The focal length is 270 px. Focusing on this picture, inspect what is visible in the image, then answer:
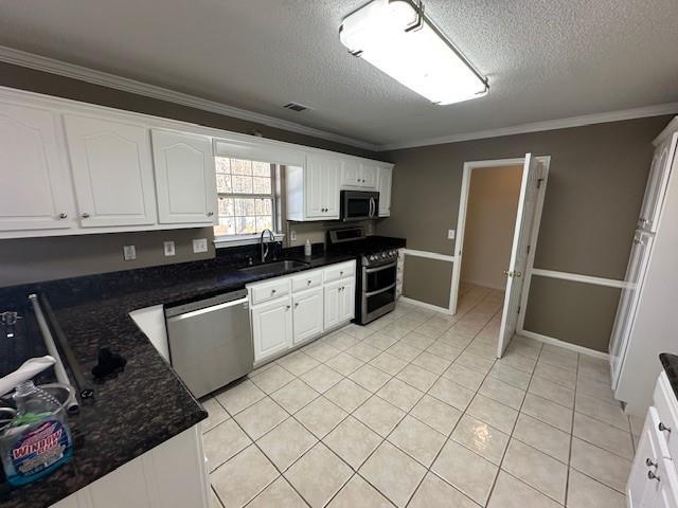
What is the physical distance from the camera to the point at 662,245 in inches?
75.2

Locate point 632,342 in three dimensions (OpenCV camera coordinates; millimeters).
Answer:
(2251, 677, 2076)

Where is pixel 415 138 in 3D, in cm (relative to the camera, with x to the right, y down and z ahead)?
(109, -164, 383)

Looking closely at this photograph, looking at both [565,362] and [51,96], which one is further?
[565,362]

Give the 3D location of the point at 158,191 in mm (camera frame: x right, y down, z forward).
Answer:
(-1353, -472, 2031)

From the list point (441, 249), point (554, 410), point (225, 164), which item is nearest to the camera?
point (554, 410)

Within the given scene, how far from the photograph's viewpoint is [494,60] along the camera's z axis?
5.56 feet

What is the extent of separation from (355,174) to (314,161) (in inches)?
29.2

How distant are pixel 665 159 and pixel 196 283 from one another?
3663 millimetres

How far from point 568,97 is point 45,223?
3889 mm

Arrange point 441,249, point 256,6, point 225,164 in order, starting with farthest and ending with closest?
point 441,249 > point 225,164 > point 256,6

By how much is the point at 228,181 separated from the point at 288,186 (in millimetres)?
667

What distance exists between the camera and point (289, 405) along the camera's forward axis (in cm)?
216

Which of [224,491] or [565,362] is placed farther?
[565,362]

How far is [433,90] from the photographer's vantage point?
190 cm

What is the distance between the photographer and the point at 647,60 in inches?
64.5

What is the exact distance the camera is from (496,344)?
3141 mm

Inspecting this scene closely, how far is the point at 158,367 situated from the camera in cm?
114

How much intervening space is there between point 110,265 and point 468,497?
2.88 m

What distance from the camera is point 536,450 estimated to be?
5.95ft

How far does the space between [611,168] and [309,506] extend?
12.5ft

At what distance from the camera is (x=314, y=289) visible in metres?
2.94

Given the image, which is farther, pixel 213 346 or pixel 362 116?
pixel 362 116
